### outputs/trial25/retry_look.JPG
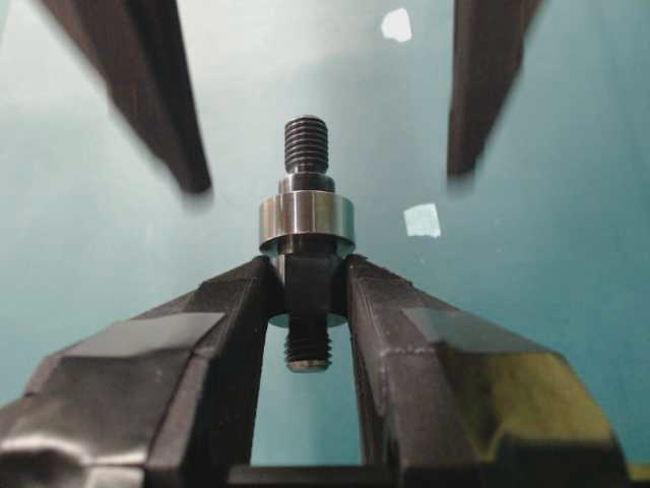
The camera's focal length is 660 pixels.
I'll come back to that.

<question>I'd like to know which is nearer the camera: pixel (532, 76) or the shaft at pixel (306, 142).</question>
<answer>the shaft at pixel (306, 142)</answer>
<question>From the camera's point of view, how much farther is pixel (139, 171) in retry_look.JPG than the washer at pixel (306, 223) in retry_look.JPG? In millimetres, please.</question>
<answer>approx. 69 millimetres</answer>
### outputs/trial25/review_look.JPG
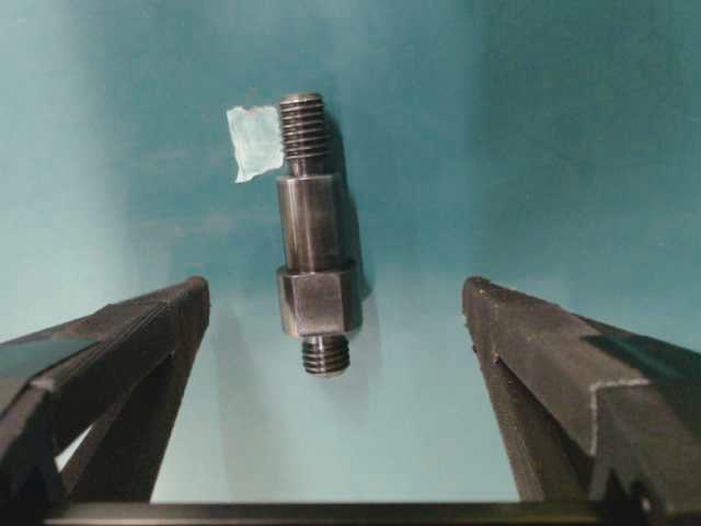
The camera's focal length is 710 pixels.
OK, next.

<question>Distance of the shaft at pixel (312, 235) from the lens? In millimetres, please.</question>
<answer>approx. 166 millimetres</answer>
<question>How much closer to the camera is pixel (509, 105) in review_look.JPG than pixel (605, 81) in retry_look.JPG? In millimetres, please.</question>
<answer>32 millimetres</answer>
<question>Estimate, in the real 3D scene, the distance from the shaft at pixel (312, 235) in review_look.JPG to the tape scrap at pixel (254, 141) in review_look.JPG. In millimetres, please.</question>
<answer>approx. 28 millimetres</answer>
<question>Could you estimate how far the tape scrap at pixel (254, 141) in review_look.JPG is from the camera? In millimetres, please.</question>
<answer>approx. 173 millimetres</answer>
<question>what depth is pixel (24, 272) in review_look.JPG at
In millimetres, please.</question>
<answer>approx. 181 millimetres</answer>
